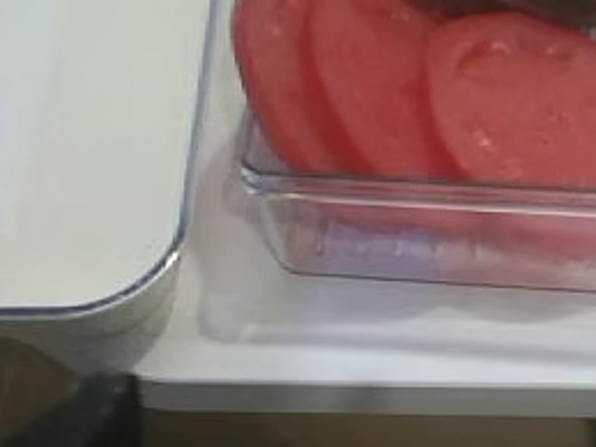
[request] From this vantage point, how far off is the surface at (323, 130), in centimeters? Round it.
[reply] 28 centimeters
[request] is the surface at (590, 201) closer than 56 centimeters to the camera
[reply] yes
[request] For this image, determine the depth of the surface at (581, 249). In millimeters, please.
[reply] 287 millimeters
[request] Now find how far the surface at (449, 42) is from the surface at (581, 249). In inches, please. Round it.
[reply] 3 inches
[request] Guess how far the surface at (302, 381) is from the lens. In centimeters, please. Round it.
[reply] 30 centimeters
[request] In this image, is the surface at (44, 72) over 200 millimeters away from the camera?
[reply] yes
